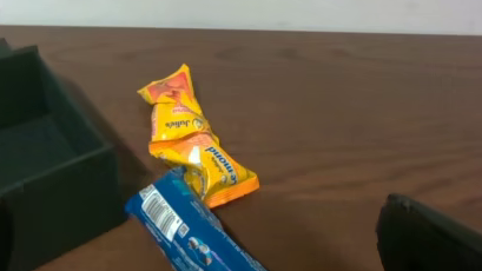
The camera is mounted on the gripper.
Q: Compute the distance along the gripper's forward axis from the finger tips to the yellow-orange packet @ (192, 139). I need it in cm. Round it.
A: 20 centimetres
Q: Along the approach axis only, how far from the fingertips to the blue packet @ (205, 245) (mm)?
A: 97 millimetres
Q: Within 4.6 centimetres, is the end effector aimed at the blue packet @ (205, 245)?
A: No
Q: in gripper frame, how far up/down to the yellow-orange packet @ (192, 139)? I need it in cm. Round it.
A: Down 11 centimetres
